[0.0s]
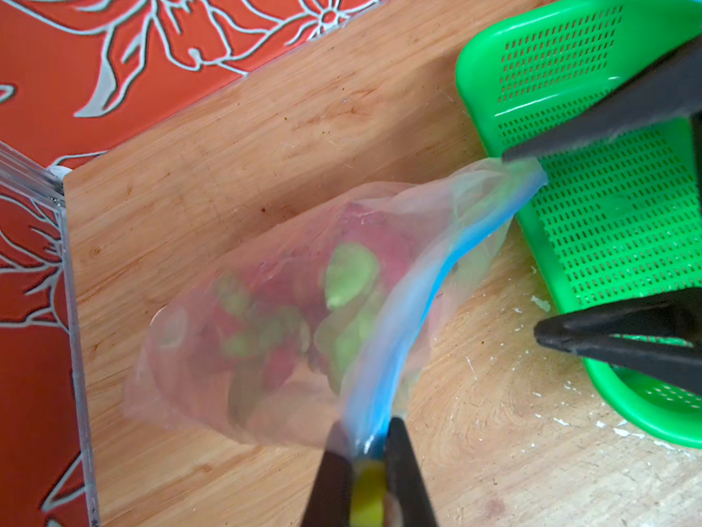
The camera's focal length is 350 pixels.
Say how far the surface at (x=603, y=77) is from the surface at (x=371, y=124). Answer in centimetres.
28.6 centimetres.

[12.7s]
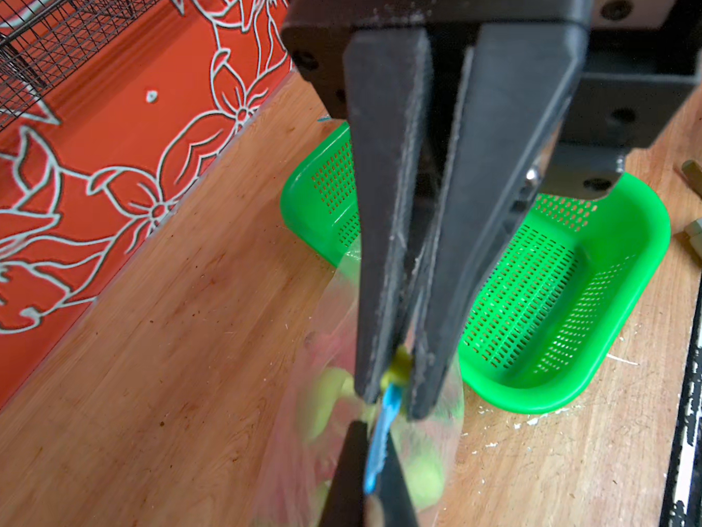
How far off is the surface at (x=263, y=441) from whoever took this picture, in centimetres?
41.0 centimetres.

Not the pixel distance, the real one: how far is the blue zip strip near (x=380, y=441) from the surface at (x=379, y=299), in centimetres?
3.0 centimetres.

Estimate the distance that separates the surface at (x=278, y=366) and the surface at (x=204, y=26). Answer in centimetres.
51.0 centimetres.

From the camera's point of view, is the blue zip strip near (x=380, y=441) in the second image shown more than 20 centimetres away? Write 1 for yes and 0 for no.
0

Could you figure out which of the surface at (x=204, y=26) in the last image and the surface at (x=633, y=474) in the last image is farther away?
The surface at (x=204, y=26) in the last image.

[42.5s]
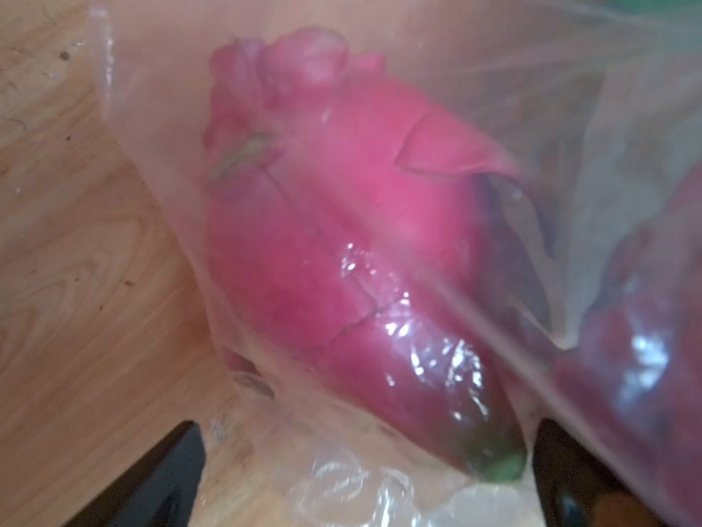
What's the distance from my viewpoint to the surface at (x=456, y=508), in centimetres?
18.0 centimetres.

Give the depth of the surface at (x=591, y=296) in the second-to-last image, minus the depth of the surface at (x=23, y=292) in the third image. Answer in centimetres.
16.8 centimetres.

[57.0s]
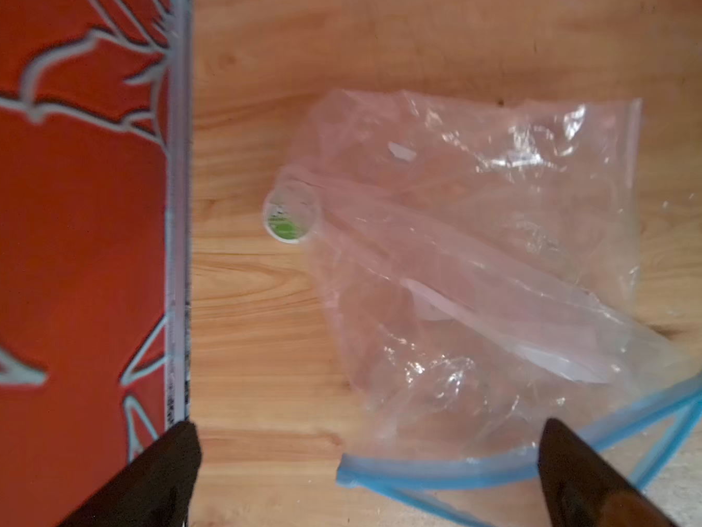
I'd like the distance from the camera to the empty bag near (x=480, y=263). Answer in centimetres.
25.5 centimetres.

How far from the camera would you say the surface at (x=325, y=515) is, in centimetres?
25.7 centimetres.

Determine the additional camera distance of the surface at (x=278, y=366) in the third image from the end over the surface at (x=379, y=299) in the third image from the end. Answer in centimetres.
36.0 centimetres.

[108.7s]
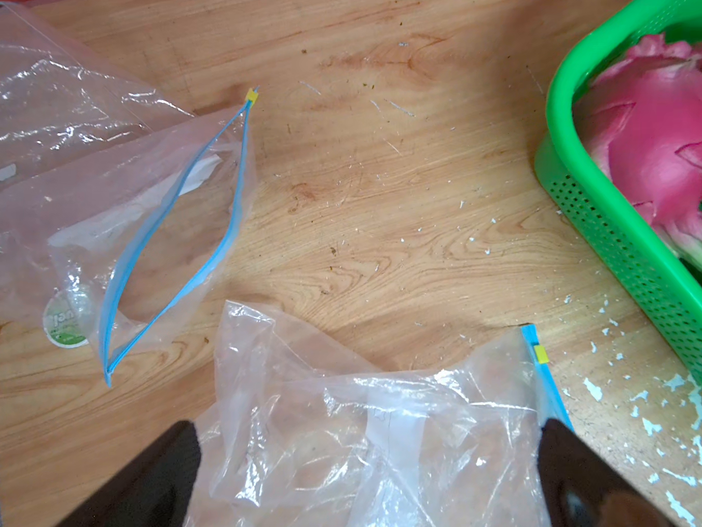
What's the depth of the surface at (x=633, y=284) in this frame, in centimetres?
28.2 centimetres.

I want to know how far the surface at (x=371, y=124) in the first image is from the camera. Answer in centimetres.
45.4 centimetres.

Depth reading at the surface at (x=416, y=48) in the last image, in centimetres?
33.3 centimetres.

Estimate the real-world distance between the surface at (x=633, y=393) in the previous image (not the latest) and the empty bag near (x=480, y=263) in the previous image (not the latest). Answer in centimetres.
12.6 centimetres.

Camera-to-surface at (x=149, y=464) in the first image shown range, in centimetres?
37.7 centimetres.

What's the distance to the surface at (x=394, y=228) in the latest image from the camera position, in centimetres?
31.3 centimetres.

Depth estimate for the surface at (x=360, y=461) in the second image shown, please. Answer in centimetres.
8.0 centimetres.

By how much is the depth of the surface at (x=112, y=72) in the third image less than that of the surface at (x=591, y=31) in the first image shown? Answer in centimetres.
15.3 centimetres.

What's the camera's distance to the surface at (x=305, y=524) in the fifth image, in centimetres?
28.8 centimetres.

